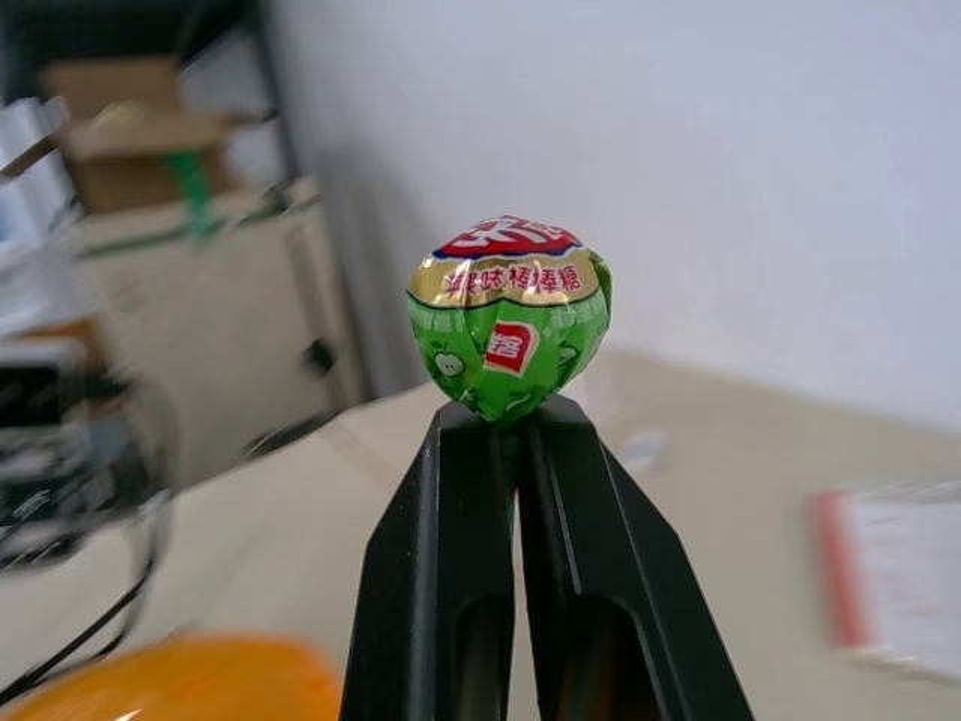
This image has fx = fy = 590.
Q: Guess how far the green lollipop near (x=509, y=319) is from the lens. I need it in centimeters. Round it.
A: 7 centimeters
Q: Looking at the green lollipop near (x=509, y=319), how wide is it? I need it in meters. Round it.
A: 0.03 meters
